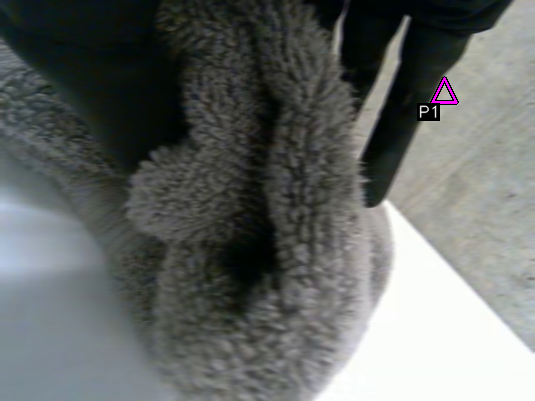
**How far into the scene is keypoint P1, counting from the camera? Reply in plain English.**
From the look of it, keypoint P1 is 601 mm from the camera.

